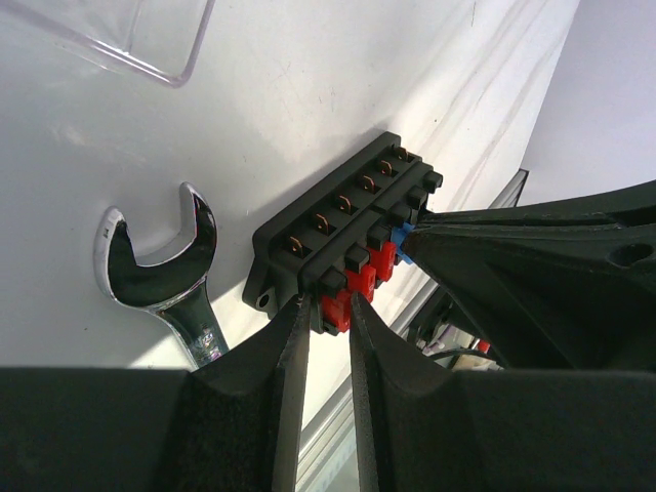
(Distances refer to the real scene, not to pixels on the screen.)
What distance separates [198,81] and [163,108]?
1.2 cm

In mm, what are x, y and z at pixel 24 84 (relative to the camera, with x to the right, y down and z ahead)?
(-55, -30, 72)

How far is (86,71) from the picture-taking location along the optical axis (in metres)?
0.079

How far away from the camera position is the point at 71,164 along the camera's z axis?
0.084 m

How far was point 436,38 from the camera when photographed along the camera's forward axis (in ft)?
0.654

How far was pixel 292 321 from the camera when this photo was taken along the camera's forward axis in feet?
0.376

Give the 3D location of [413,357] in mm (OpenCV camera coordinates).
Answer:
(19, 24, 89)

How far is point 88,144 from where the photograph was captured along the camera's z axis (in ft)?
0.280

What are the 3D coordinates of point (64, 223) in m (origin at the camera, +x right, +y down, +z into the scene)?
(-0.059, -0.005, 0.088)

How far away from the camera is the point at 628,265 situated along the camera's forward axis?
10.4cm

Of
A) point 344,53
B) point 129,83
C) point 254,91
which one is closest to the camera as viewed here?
point 129,83

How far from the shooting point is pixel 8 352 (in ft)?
0.293

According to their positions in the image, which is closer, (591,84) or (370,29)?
(370,29)

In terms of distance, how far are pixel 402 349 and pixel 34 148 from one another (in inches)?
3.46

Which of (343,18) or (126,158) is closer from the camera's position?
(126,158)

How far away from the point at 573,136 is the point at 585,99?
0.056 meters

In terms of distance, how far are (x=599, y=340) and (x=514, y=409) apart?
11.6 centimetres

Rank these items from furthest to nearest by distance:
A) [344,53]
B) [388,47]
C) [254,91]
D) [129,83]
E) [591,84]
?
[591,84]
[388,47]
[344,53]
[254,91]
[129,83]

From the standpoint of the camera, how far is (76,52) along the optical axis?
0.077 meters

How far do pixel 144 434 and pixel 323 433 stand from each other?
1.004ft

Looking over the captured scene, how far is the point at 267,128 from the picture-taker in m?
0.128

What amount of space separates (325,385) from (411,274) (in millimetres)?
123

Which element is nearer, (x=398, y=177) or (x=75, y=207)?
(x=75, y=207)
